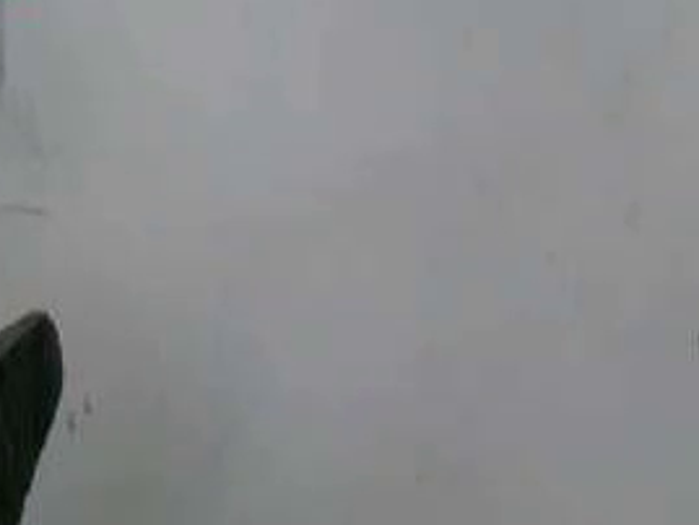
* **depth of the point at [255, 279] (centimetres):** 42.8
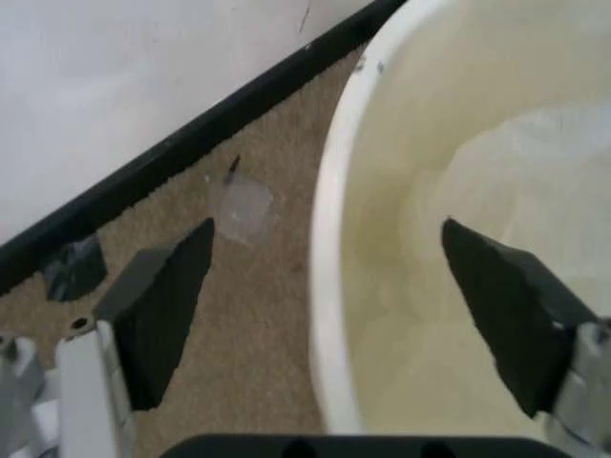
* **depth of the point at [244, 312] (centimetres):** 36.5
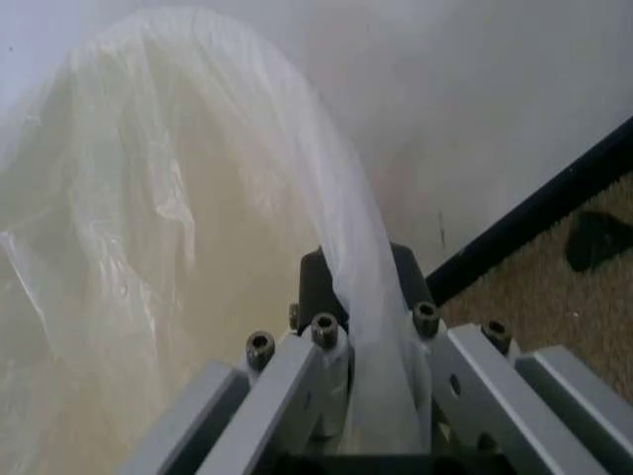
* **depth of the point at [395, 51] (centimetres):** 30.3
